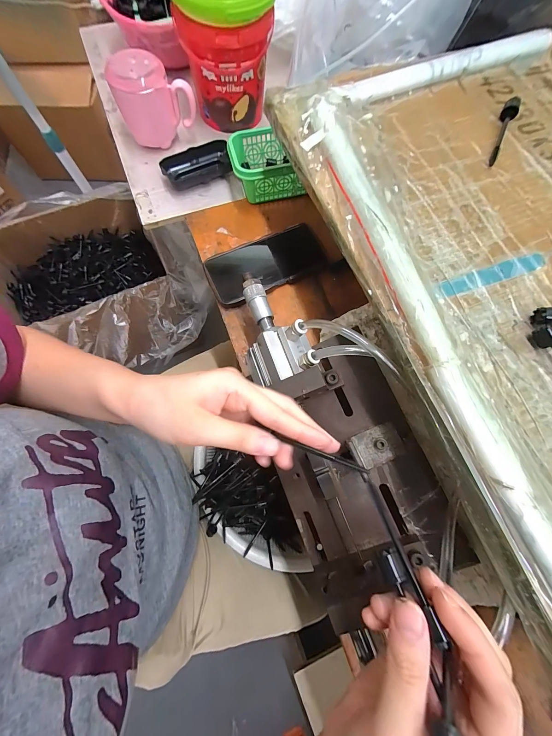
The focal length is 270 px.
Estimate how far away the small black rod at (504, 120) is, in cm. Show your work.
Edge pixels: (520, 98), (488, 165)
True size ~ 7.6 cm
Apparent size = sqrt((520 - 488)**2 + (165 - 98)**2) = 74 px
Depth = focal length * true size / apparent size = 270 * 7.6 / 74 = 27.7 cm
